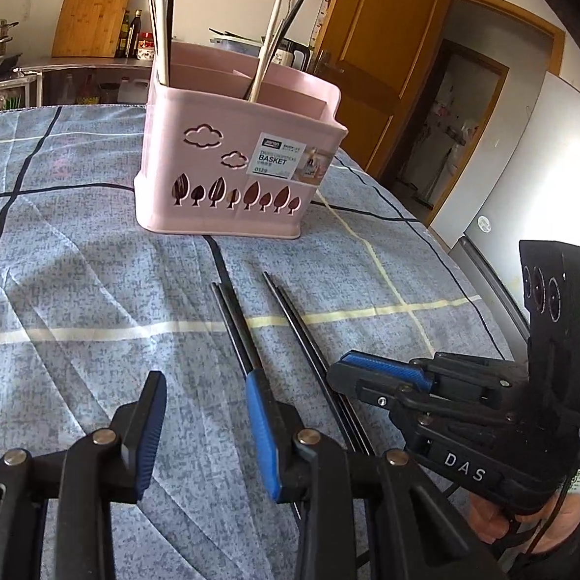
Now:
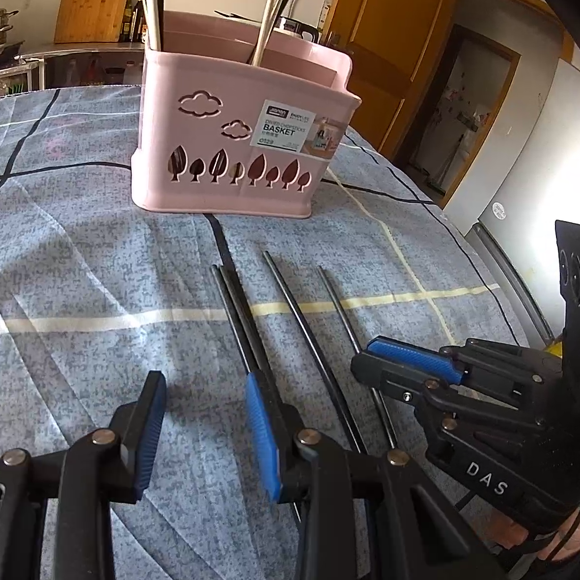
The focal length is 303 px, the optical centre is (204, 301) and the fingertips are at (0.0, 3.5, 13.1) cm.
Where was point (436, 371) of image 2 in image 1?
[408, 378]
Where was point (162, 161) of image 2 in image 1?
[167, 187]
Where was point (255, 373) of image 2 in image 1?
[254, 377]
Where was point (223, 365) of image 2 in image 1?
[223, 370]
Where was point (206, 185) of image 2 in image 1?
[205, 209]
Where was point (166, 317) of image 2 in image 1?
[173, 328]
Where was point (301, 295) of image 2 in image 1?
[292, 309]
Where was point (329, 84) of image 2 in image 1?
[318, 116]
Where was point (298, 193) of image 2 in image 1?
[289, 216]
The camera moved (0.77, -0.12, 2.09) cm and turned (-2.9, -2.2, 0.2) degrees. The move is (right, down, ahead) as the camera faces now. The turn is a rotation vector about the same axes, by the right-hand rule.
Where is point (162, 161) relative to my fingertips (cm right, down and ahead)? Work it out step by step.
Same point in image 1: (167, 187)
Lens distortion: large, but it has little effect on this depth
Without the rotation = (167, 187) rotated by (2.9, 2.2, -0.2) degrees = (178, 170)
Shift in x = 178 - 162 = 16 px
Pixels from centre = 178 - 204 = -26 px
Depth = (focal length * move right - pixels from centre * move ahead) / shift = (303 * 0.77 - (-26) * 2.09) / 16 = (233.31 - (-54.34)) / 16 = 287.65 / 16 = 18.0 cm
Right of the camera ≈ -2.7 cm
Down from the camera ≈ -9.1 cm
Offset = (right, down, depth) - fingertips = (-2.7, -9.1, 18.0) - (0.0, 3.5, 13.1) = (-2.7, -12.6, 4.9) cm
Between the fingers? no
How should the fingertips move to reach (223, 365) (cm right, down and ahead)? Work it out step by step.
Same point in image 1: (223, 370)
Lens distortion: small
Without the rotation = (223, 370) rotated by (2.9, 2.2, -0.2) degrees = (235, 354)
Shift in x = 235 - 223 = 12 px
Pixels from centre = 235 - 204 = 31 px
Depth = (focal length * move right - pixels from centre * move ahead) / shift = (303 * 0.77 - 31 * 2.09) / 12 = (233.31 - 64.79) / 12 = 168.52 / 12 = 14.0 cm
Right of the camera = (x - centre x) * depth / focal length = (223 - 204) * 14.0 / 303 = 0.9 cm
Down from the camera = (y - centre y) * depth / focal length = (365 - 301) * 14.0 / 303 = 3.0 cm
Offset = (right, down, depth) - fingertips = (0.9, 3.0, 14.0) - (0.0, 3.5, 13.1) = (0.9, -0.5, 0.9) cm
Between the fingers? maybe
